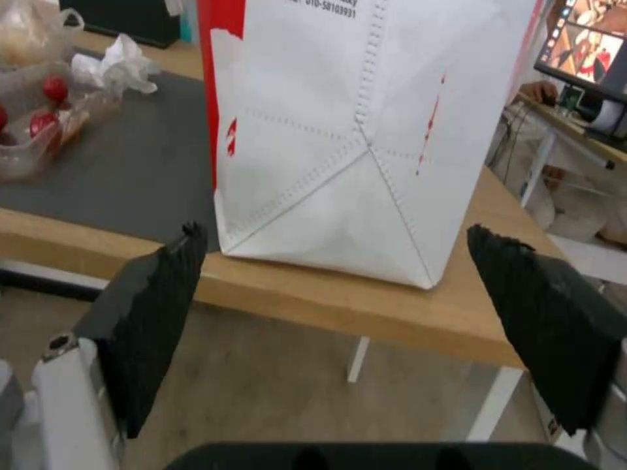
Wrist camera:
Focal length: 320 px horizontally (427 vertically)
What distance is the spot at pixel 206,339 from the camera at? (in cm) 108.3 cm
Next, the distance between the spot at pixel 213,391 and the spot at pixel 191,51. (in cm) 71.6 cm
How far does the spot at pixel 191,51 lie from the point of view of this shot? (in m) 0.743 m
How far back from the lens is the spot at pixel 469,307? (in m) 0.285 m
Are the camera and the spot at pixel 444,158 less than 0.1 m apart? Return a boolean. false
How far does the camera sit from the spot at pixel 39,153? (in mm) 288 mm
